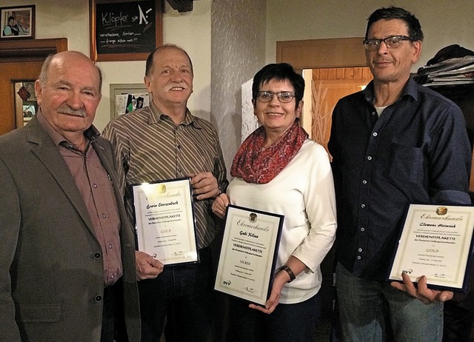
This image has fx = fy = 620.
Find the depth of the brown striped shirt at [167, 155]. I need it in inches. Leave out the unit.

83.2

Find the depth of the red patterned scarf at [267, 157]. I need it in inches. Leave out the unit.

79.1

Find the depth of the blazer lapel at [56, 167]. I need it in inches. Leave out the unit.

68.0

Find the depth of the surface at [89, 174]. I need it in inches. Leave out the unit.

72.4

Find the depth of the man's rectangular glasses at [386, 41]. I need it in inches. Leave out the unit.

75.8

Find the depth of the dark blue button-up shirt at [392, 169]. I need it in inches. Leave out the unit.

76.0

